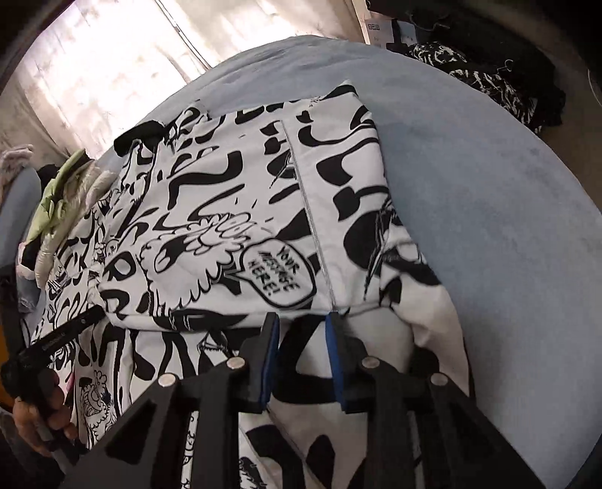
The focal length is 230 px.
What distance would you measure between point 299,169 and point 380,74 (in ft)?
0.847

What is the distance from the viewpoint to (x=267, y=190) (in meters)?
0.182

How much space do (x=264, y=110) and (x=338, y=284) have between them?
0.914 feet

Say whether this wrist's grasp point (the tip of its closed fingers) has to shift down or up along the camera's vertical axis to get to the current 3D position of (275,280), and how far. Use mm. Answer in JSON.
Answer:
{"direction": "up", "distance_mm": 24}

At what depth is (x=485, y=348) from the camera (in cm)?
8.3

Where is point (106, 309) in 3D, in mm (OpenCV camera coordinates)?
(-212, 55, 180)

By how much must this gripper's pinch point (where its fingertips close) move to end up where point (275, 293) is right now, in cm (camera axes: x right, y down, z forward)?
(-1.6, -1.6, 0.2)

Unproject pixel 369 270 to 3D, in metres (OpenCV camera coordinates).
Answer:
(0.034, 0.006, 0.112)

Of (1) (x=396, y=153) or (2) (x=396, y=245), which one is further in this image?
(1) (x=396, y=153)

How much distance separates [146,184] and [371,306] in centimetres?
37.4

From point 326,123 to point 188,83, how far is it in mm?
1063

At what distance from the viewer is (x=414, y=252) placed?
10.4 cm

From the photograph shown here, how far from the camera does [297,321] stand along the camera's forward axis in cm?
12.5

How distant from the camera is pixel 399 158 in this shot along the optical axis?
161mm

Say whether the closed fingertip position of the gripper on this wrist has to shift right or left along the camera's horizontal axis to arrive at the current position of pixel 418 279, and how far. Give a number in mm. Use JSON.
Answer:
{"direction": "right", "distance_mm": 52}

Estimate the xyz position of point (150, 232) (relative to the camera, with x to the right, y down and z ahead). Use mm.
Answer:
(-164, -29, 212)

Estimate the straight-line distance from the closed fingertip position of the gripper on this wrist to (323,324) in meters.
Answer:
0.015

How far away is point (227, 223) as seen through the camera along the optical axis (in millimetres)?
180

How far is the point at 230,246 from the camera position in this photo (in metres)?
0.157

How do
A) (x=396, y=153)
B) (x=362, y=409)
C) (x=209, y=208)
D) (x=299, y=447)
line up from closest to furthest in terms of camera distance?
(x=362, y=409) → (x=299, y=447) → (x=396, y=153) → (x=209, y=208)

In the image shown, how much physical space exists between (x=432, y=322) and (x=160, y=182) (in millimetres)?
327

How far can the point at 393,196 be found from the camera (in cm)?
14.5

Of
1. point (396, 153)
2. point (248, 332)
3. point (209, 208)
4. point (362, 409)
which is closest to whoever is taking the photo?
point (362, 409)

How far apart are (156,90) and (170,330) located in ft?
4.316

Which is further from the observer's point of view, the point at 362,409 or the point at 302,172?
the point at 302,172

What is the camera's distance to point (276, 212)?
163 mm

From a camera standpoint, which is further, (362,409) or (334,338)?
(334,338)
